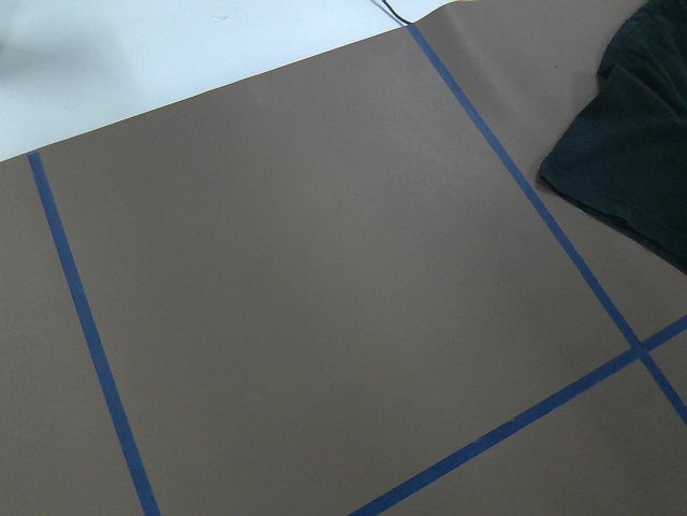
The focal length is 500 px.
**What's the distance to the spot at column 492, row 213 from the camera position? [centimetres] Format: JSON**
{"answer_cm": 46.7}

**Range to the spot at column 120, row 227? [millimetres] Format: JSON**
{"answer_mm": 435}

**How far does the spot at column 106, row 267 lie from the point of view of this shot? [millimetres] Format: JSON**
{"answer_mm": 420}

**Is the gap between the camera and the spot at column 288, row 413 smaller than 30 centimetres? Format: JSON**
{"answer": false}

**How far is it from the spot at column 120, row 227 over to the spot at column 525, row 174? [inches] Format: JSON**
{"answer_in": 14.9}

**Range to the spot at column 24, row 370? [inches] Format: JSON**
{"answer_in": 15.1}

